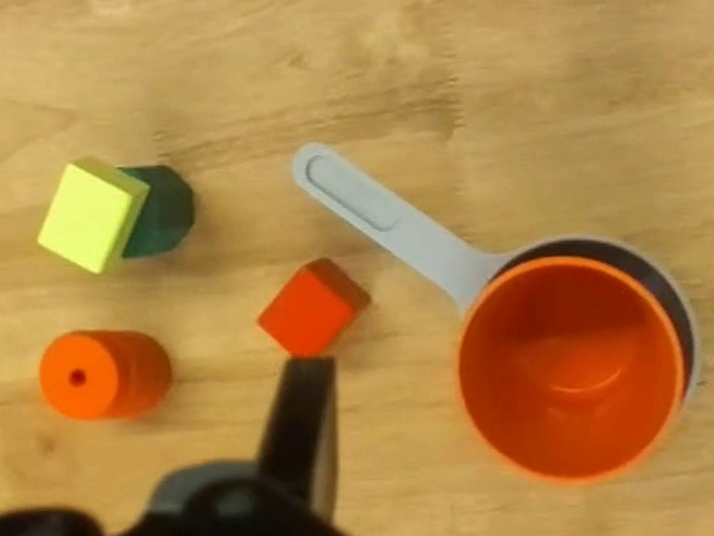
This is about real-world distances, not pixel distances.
- What distance is there between point (397, 473) and point (614, 436)? Answer in a sentence.
- The vector from point (397, 473) to point (614, 436) has a length of 11.2 centimeters.
- Tell me the distance from the viewpoint to point (475, 380). Answer in a sentence.
- The distance from the camera to point (475, 380) is 38.7 centimeters.
- Quick one: depth of point (353, 485)? Answer in a sentence.
- Point (353, 485) lies at roughly 47.5 centimeters from the camera.
- I'm trying to tell which is farther from the camera, point (397, 473) or point (297, 392). Answer in a sentence.
- Between point (397, 473) and point (297, 392), the object deeper in the scene is point (397, 473).
- Could you estimate how far point (614, 436) is from the camera? Answer in a sentence.
- The scene depth at point (614, 436) is 39.3 centimeters.
- Estimate how far from the lens point (409, 297) is. Answer in a sentence.
- The scene depth at point (409, 297) is 46.1 centimeters.
- Work out how far point (685, 201) is from the camera's viewpoint. Answer in a sentence.
- From the viewpoint of this photo, point (685, 201) is 43.2 centimeters away.
